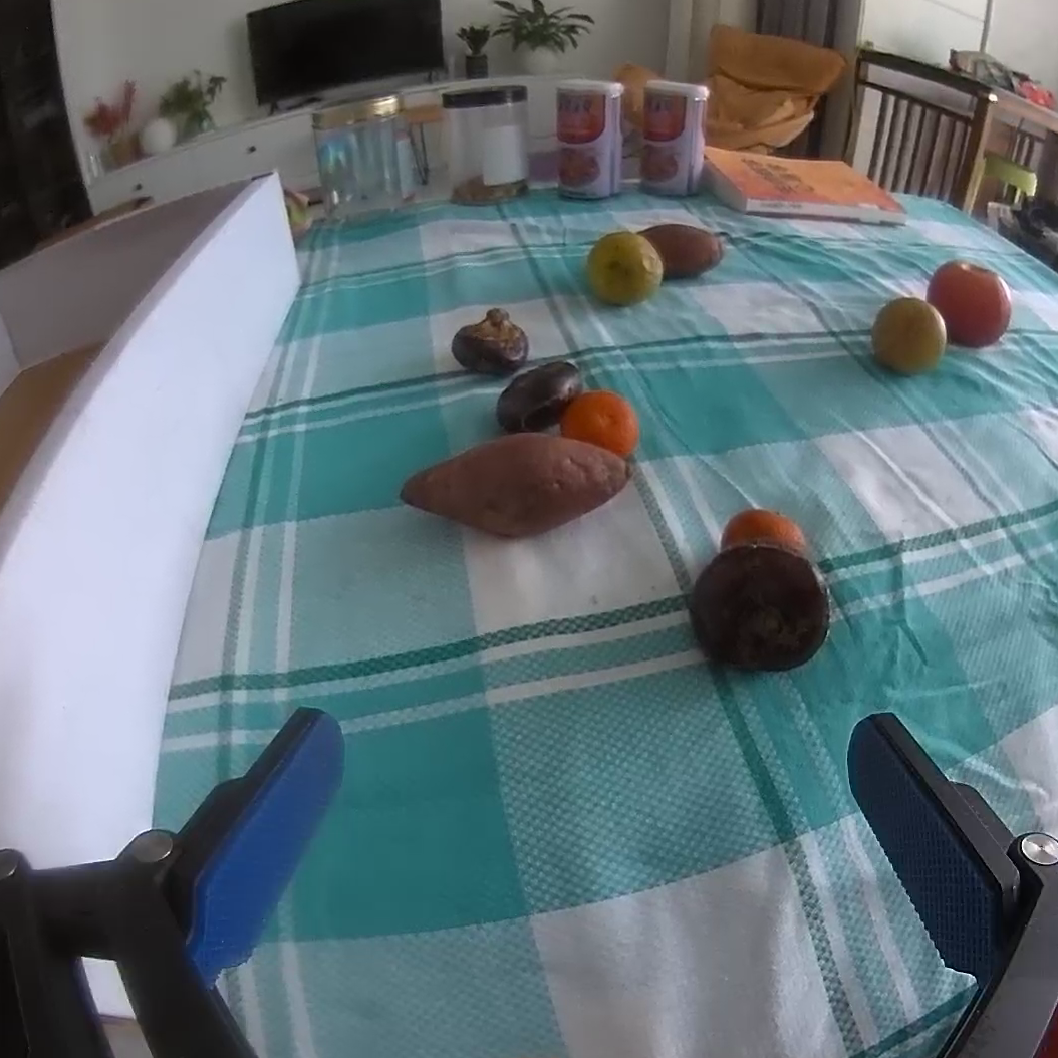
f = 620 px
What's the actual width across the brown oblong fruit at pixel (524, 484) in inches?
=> 1.6 inches.
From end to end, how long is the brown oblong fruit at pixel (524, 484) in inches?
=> 2.9 inches.
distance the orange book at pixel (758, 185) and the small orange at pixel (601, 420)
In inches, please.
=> 17.2 inches.
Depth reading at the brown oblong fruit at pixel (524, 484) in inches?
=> 9.1 inches.
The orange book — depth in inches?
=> 21.1 inches.
